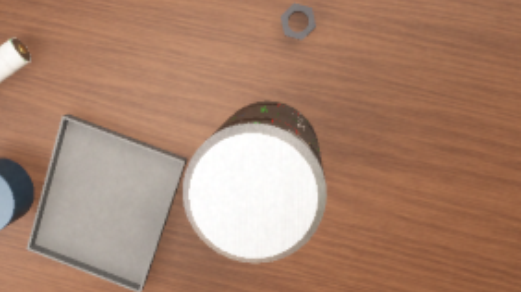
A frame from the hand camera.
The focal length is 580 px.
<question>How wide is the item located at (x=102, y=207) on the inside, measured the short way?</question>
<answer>8.3 cm</answer>
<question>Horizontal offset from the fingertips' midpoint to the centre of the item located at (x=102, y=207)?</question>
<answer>13.2 cm</answer>
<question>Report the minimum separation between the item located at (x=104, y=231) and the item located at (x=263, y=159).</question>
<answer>2.1 cm</answer>
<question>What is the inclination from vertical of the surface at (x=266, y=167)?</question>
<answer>90°</answer>
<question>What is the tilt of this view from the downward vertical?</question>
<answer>10°</answer>
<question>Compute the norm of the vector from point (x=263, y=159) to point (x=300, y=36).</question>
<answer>12.5 cm</answer>
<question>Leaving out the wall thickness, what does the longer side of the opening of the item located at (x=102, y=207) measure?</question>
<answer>9.7 cm</answer>
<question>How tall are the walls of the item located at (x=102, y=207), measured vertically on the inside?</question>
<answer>0.9 cm</answer>
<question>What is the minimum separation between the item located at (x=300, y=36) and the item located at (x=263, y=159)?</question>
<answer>4.0 cm</answer>
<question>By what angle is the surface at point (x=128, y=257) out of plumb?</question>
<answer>90°</answer>
